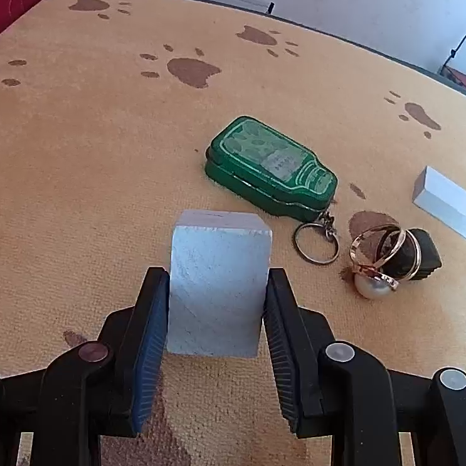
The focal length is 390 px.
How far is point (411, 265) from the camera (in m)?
0.157
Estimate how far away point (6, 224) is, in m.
0.149
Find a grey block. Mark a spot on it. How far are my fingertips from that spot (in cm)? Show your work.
Where the fingertips would meet: pixel (212, 279), depth: about 13.1 cm
Grey block: pixel (217, 299), depth: about 11.3 cm
Forward = object depth - fingertip depth = 11.3 - 13.1 = -1.8 cm
Right of the fingertips: about 0.1 cm
Down from the fingertips: about 0.2 cm
Straight-line distance = sqrt(forward^2 + right^2 + down^2) = sqrt((-1.8)^2 + 0.1^2 + 0.2^2) = 1.8 cm
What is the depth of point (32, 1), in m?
0.329
